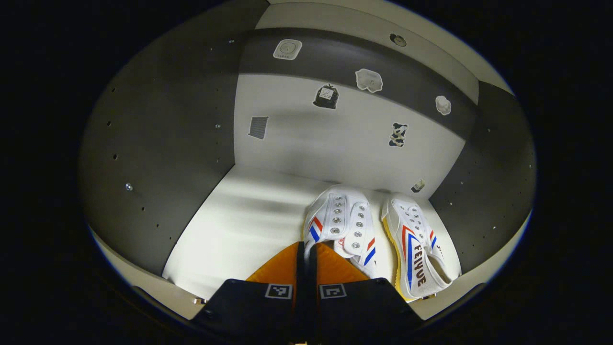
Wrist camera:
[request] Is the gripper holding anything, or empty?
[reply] The gripper appears to be empty.
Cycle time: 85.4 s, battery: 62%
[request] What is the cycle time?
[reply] 85.4 s
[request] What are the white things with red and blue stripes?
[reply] A pair of sneakers
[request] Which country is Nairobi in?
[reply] Kenya
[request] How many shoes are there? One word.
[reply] Two
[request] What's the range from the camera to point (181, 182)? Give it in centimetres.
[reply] about 13.9 centimeters
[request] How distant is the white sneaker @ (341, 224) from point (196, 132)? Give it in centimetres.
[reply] about 21.0 centimeters
